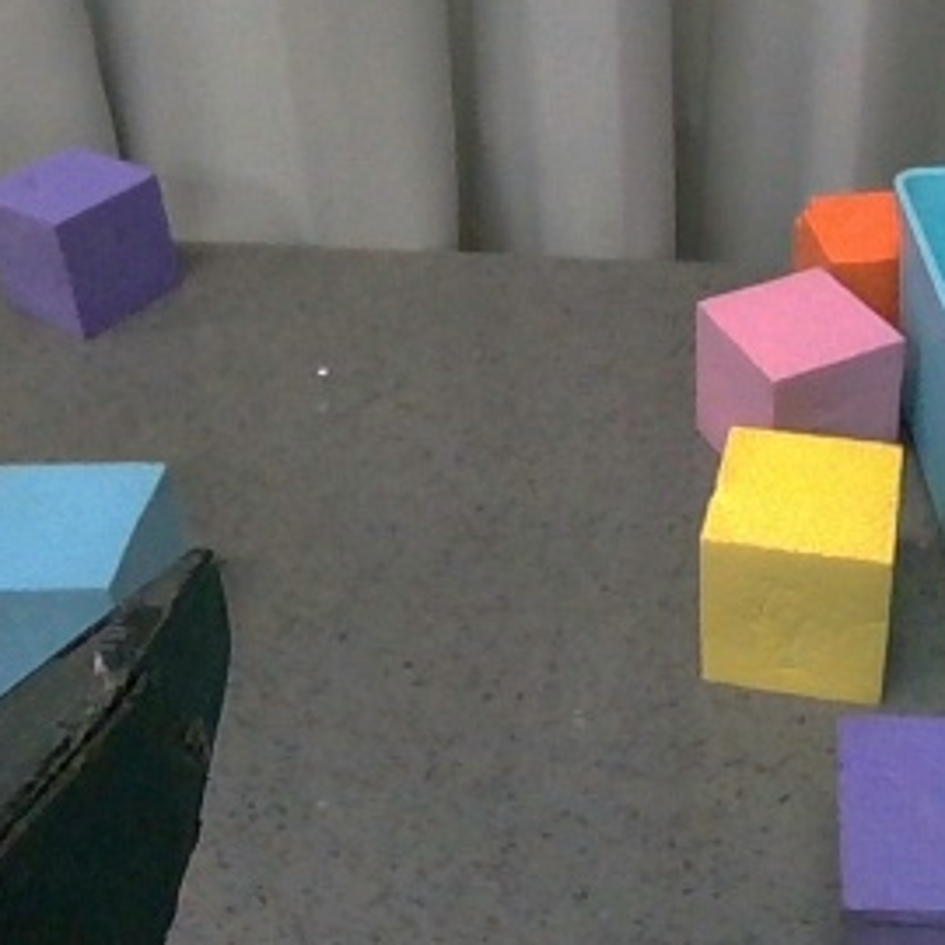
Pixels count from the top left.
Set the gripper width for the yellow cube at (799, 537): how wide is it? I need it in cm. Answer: To grasp the yellow cube at (799, 537), the gripper must open about 5.8cm.
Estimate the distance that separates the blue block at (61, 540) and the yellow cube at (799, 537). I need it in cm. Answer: The segment joining the blue block at (61, 540) and the yellow cube at (799, 537) has a length of 22.9cm.
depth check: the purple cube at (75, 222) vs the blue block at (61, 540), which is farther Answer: Seen from the camera, of the purple cube at (75, 222) and the blue block at (61, 540) the further one is the purple cube.
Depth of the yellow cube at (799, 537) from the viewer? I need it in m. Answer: Along the camera's viewing axis, the yellow cube at (799, 537) is 0.433m out.
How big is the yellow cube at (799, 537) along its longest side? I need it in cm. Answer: At full length, the yellow cube at (799, 537) measures close to 8.4cm.
